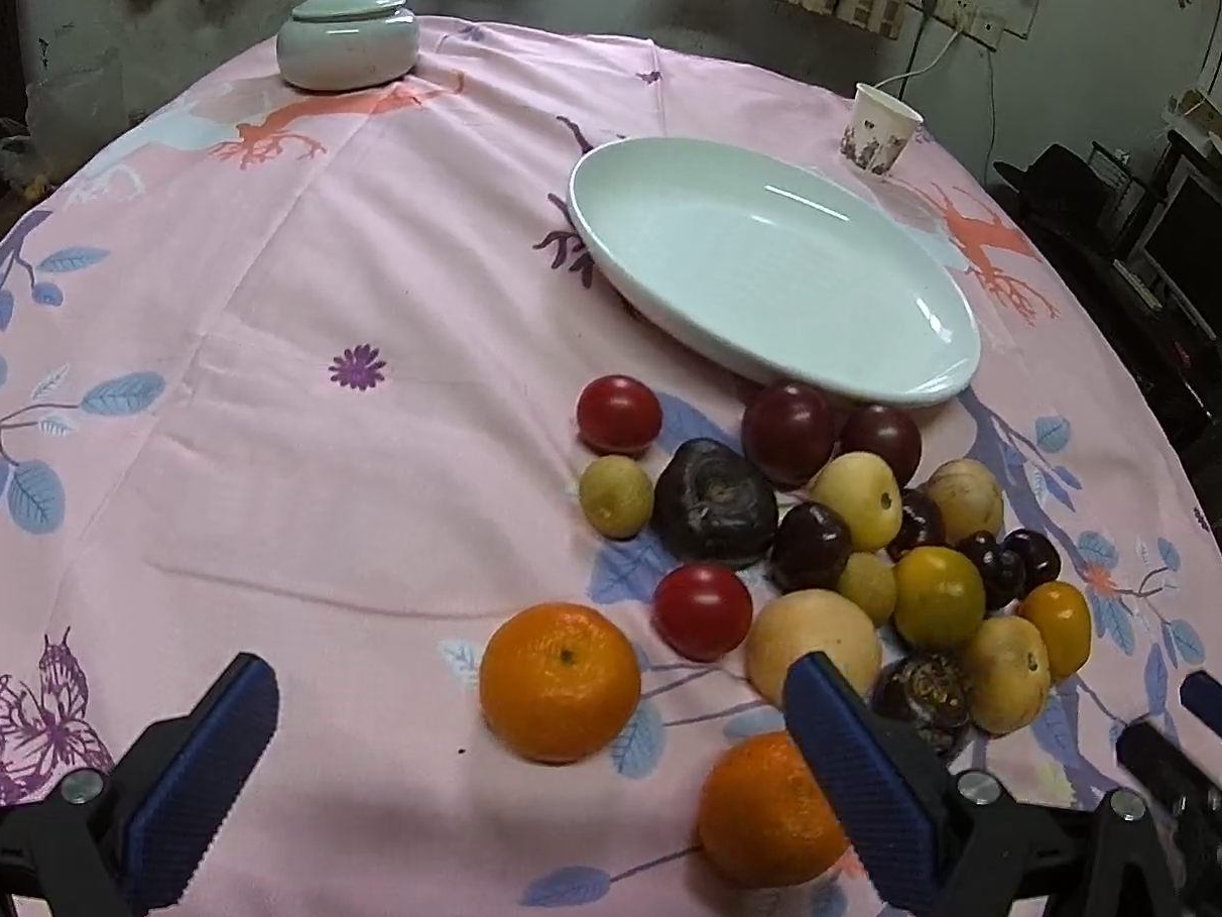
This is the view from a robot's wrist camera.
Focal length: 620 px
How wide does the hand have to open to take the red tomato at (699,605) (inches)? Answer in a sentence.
The estimated width of the red tomato at (699,605) is 1.2 inches.
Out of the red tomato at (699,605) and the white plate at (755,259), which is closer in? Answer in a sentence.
When the red tomato at (699,605) and the white plate at (755,259) are compared by distance to the camera, the closer is the red tomato.
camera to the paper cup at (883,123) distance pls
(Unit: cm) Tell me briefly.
The depth of the paper cup at (883,123) is 43.3 centimeters.
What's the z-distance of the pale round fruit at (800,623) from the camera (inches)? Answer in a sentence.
The pale round fruit at (800,623) sits 7.0 inches from the camera.
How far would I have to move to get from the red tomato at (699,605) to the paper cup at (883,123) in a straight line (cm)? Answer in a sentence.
A string stretched from the red tomato at (699,605) to the paper cup at (883,123) would measure 52.3 centimeters.
